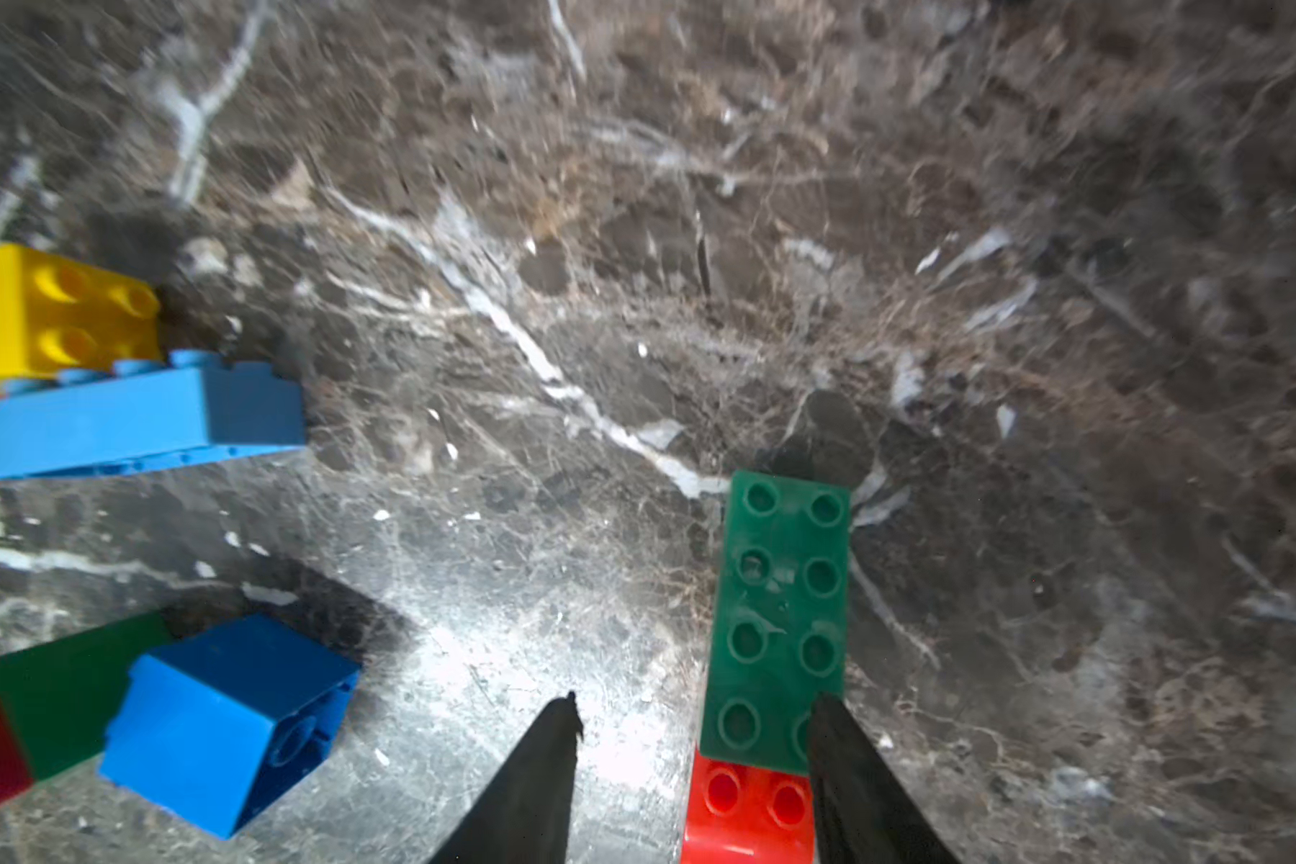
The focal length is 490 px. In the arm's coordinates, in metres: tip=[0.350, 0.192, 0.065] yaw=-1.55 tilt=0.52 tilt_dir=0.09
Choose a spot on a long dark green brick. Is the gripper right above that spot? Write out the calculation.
Long dark green brick: at (783, 621)
Spot straight below the gripper: (693, 631)
Gap right in the picture ≈ 0.022 m
Gap up in the picture ≈ 0.014 m
Picture right, in the arm's axes = (cos(yaw), sin(yaw)) = (cos(-1.55), sin(-1.55)) = (0.021, -1.000)
Picture up, in the arm's axes = (-sin(yaw), cos(yaw)) = (1.000, 0.021)
Move = gap right × picture right + gap up × picture up = 0.022 × (0.021, -1.000) + 0.014 × (1.000, 0.021) = (0.014, -0.022) m
New position = tip + move = (0.350, 0.192) + (0.014, -0.022) = (0.364, 0.170) m
Length of the move = √(0.014² + (-0.022)²) = 0.026 m
Lined up (within 0.02 m)? 0.026 ≥ 0.02, so no
